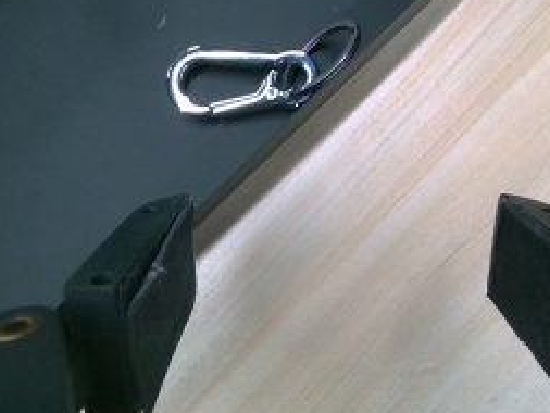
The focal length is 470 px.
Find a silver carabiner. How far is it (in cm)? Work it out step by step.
Location: (277, 94)
Edges: (168, 80), (316, 80)
Size in pixels = 316 - 168 = 148 px
True size ~ 4.9 cm
Distance = focal length * true size / size in pixels = 470 * 4.9 / 148 = 15.6 cm
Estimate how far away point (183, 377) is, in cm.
15.0
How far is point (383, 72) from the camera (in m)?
0.162
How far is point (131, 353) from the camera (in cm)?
6.6
